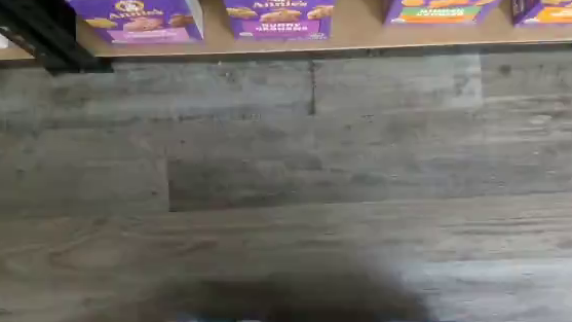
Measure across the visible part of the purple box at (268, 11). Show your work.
Physical span ≈ 13.7 cm
Opposite edges: (227, 11), (333, 11)
Span in pixels = 333 - 227 = 106 px
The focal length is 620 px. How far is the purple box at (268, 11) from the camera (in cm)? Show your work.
Distance from the camera = focal length * physical span / span in pixels = 620 * 13.7 / 106 = 80.1 cm
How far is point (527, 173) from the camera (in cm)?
97.8
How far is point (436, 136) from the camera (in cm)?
98.3
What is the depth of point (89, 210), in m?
0.997
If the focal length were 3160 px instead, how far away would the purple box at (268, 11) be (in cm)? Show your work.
Distance from the camera = focal length * physical span / span in pixels = 3160 * 13.7 / 106 = 408.4 cm
